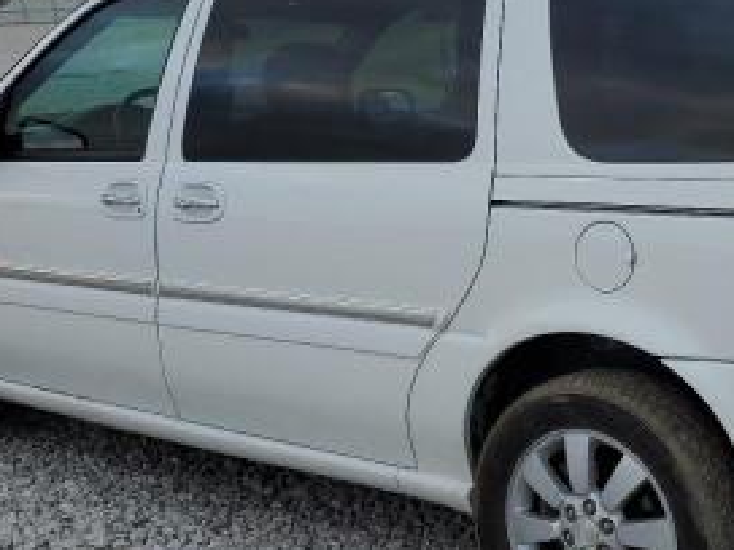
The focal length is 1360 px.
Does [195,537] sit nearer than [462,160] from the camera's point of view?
No

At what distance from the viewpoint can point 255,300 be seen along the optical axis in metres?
3.94

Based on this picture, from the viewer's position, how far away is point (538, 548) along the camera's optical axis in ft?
11.1

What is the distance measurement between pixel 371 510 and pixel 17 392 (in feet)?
4.48

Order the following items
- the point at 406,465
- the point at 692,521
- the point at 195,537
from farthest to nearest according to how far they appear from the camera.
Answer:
the point at 195,537
the point at 406,465
the point at 692,521

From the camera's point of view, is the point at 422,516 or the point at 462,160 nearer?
the point at 462,160

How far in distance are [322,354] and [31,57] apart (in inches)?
69.4

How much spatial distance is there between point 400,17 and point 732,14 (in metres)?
1.00

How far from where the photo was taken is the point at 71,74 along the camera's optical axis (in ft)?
15.5

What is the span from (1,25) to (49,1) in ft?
8.16

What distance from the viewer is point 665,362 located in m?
3.02

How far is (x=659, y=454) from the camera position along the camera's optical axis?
3030 mm

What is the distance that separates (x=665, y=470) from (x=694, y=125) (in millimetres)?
785

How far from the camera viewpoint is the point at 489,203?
11.0ft

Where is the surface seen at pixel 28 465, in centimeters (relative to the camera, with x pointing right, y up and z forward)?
(-122, -69, 517)

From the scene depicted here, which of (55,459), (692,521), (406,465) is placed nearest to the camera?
(692,521)

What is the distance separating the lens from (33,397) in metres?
4.91

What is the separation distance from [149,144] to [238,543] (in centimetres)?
127

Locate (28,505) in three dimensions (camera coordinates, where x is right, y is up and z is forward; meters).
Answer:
(-1.13, -0.78, 4.78)

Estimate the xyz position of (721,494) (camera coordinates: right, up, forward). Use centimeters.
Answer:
(80, -50, 300)

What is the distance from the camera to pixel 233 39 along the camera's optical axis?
412cm

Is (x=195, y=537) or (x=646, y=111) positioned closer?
(x=646, y=111)

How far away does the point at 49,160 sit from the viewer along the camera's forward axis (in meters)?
4.66
